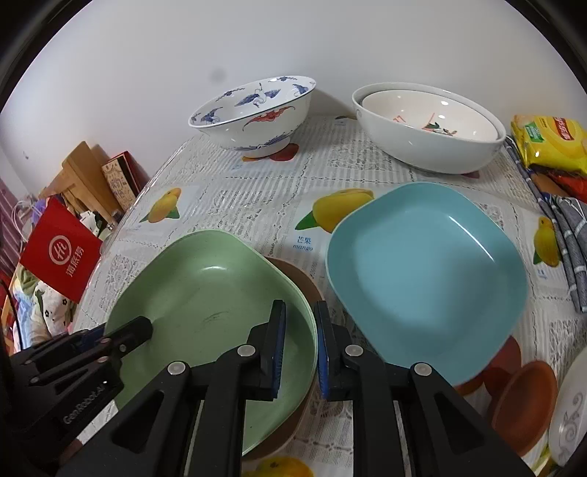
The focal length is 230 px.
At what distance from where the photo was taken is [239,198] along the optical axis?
0.246 m

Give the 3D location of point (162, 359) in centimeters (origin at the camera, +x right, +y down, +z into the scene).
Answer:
(-10.2, 8.1, 13.2)

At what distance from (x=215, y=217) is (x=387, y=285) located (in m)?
0.184

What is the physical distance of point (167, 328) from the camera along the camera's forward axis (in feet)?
0.469

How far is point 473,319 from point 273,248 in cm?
17.1

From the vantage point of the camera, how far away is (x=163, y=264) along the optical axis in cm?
15.3

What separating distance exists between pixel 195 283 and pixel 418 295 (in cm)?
16.4

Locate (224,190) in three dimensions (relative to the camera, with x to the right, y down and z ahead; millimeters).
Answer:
(-91, -74, 261)

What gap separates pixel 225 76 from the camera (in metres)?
0.304

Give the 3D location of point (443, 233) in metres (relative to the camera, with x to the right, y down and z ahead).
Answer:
(0.121, -0.014, 0.162)

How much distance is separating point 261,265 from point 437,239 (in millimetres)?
140

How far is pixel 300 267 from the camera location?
181mm

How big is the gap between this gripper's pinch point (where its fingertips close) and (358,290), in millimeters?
46

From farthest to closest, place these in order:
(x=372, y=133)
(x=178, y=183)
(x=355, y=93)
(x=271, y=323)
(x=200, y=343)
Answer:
(x=178, y=183) > (x=355, y=93) > (x=372, y=133) > (x=200, y=343) > (x=271, y=323)

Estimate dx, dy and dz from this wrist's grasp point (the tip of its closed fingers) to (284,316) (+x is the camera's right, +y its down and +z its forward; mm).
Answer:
(-8, -5, -26)

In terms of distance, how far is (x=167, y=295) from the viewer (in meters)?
0.153

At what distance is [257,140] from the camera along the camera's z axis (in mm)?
241

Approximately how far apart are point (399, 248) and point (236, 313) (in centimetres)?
12.9

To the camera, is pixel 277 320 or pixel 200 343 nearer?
pixel 277 320

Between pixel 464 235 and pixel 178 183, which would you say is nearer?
pixel 464 235

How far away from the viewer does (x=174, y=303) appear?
0.497 ft

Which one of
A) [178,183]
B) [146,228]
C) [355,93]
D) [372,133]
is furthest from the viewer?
[178,183]

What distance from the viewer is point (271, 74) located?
29.4 cm

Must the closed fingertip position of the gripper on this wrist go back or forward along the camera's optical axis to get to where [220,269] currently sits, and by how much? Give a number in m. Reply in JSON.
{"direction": "forward", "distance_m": 0.029}

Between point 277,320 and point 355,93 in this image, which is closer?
point 277,320

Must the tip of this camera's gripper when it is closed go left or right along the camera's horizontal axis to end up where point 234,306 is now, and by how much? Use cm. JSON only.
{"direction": "left", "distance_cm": 4.3}

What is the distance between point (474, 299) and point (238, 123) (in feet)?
0.884
